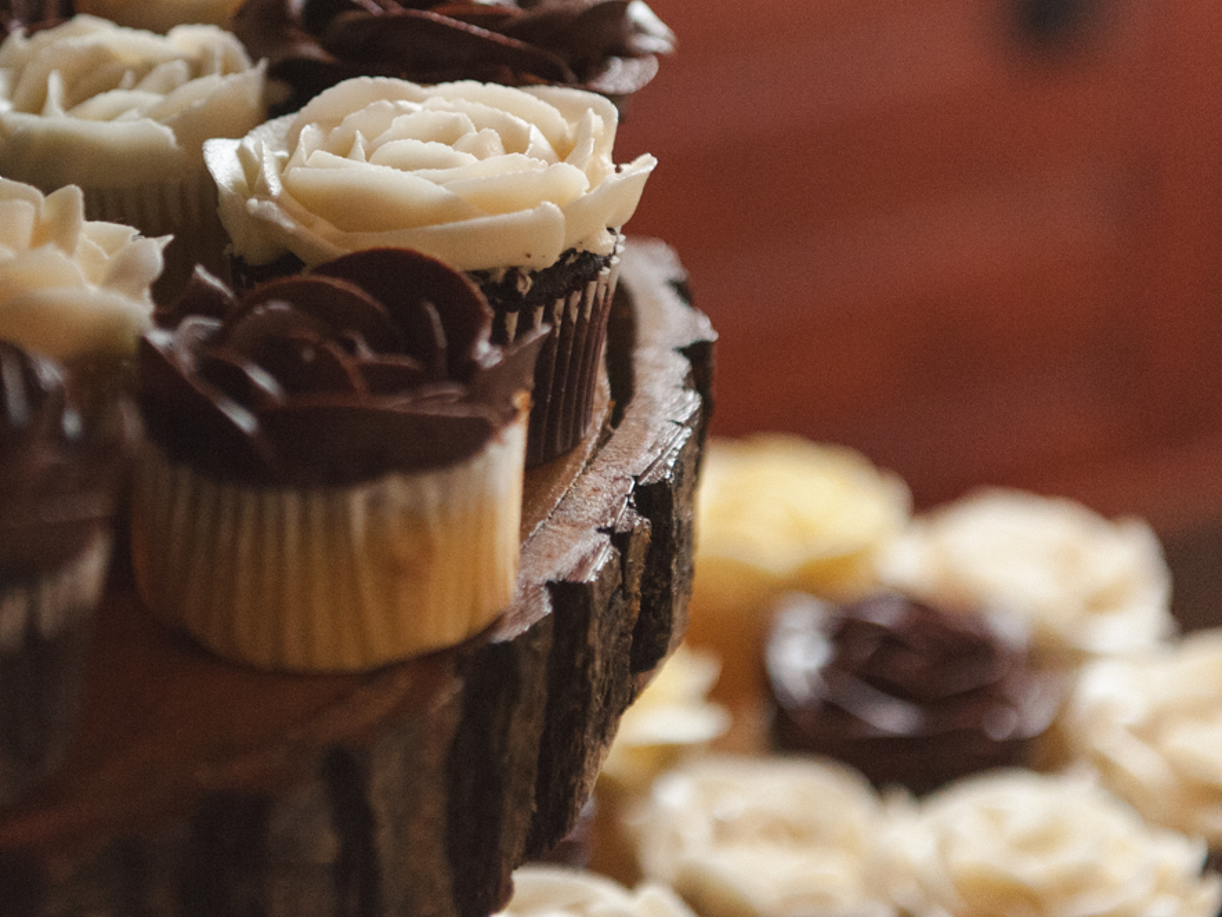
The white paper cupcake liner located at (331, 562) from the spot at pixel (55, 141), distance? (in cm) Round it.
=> Approximately 12cm.
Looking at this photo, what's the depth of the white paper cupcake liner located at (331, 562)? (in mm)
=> Approximately 530mm.
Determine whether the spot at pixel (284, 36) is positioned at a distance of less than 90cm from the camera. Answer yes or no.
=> Yes.
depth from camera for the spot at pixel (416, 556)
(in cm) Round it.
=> Approximately 53cm.
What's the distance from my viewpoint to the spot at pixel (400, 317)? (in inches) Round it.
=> Approximately 22in.
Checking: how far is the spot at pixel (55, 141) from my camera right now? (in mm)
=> Approximately 619mm.
